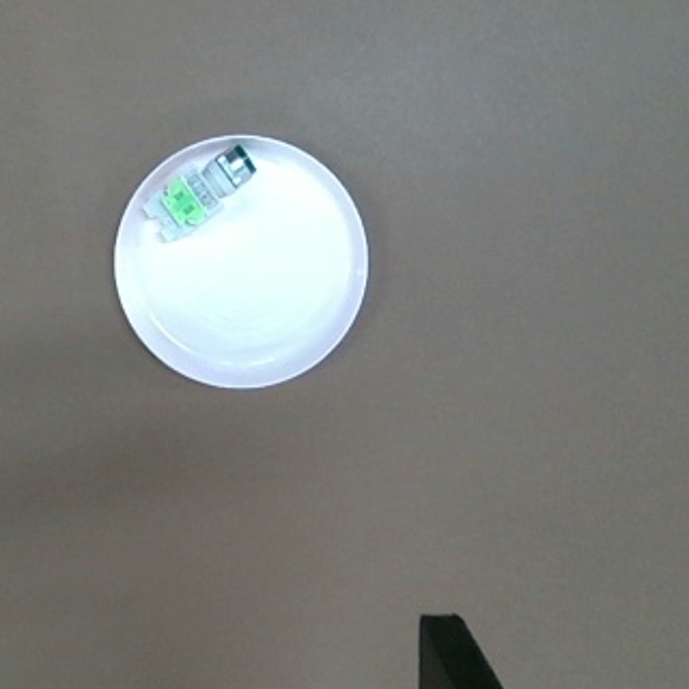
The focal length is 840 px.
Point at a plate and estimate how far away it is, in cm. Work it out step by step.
Pixel: (240, 304)
Edge pixels: (115, 261), (367, 261)
Apparent span = 367 - 115 = 252 px
Actual span: about 18.5 cm
Depth = focal length * actual span / apparent span = 840 * 18.5 / 252 = 61.7 cm
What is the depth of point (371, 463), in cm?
64.5
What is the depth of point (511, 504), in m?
0.65
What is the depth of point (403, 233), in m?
0.62
